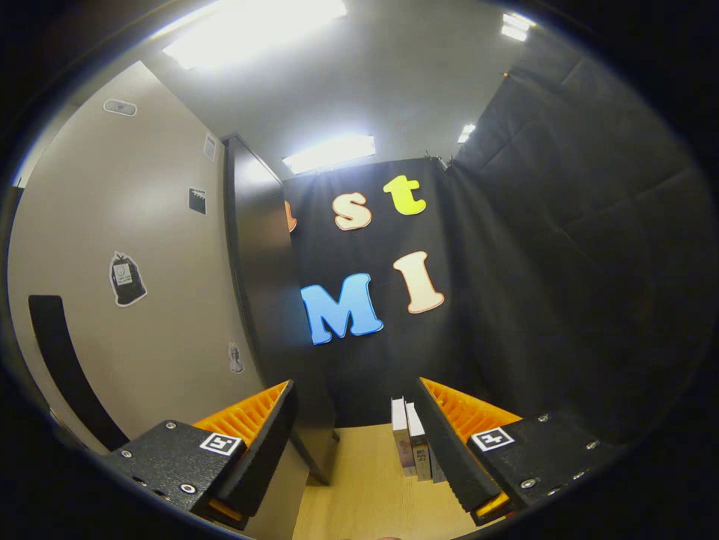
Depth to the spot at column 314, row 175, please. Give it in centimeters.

132.5 centimeters

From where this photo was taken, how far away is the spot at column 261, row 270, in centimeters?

41.2 centimeters

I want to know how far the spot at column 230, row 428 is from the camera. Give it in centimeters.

7.5 centimeters

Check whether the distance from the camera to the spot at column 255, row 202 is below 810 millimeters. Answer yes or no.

yes

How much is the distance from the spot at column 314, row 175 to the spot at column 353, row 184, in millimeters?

267 millimeters

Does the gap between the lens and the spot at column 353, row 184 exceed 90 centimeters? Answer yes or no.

yes

